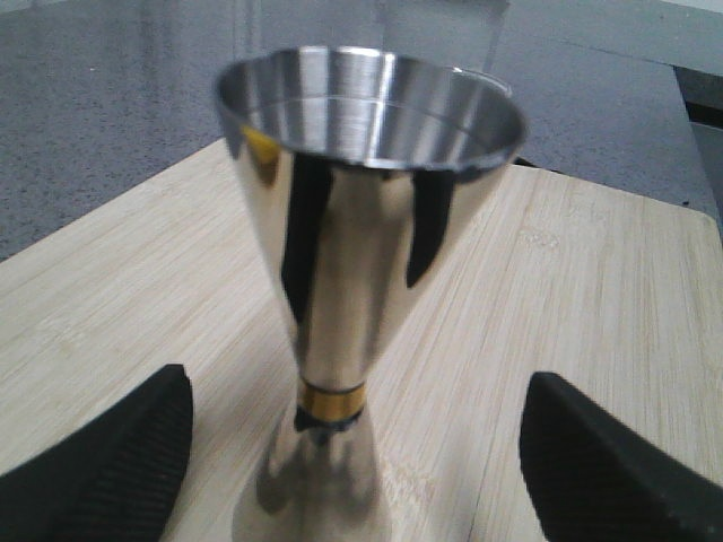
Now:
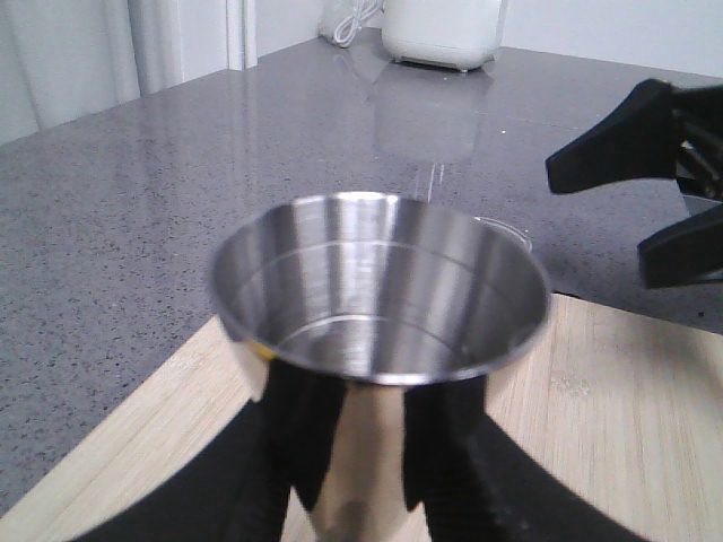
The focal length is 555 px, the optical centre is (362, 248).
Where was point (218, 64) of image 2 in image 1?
out of view
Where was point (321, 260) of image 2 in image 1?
moved
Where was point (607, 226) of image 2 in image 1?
[604, 127]
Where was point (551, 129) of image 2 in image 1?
[562, 44]
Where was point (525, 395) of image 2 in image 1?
[492, 242]
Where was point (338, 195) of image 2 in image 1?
moved
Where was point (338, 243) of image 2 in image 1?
moved
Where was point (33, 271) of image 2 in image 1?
[13, 117]
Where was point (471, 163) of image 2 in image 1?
[473, 66]
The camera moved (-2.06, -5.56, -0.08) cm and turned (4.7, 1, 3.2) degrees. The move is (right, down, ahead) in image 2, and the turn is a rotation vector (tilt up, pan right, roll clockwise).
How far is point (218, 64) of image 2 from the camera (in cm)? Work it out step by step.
Same point in image 1: out of view, so can't triangulate
Estimated depth ≈ 84.3 cm
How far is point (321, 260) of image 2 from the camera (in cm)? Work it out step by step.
Same point in image 1: it moved, so can't triangulate
Estimated depth ≈ 9.7 cm
